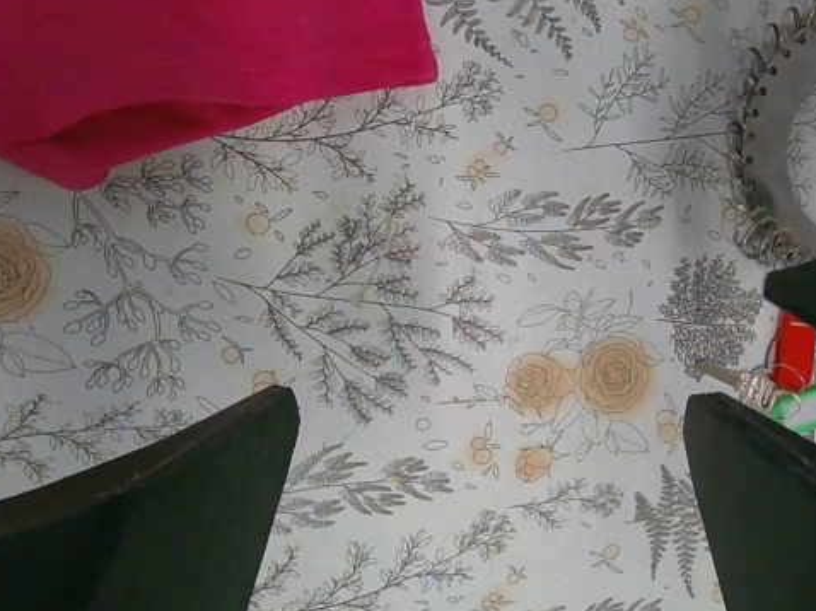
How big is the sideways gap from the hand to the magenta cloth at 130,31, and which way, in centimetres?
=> Left by 12.1 centimetres
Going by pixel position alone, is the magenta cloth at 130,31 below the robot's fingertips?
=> No
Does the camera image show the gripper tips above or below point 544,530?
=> Above
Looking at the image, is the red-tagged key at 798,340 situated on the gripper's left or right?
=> Right
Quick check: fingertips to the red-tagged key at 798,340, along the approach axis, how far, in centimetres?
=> About 13.4 centimetres
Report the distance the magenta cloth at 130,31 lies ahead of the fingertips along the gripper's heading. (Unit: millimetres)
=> About 134 millimetres
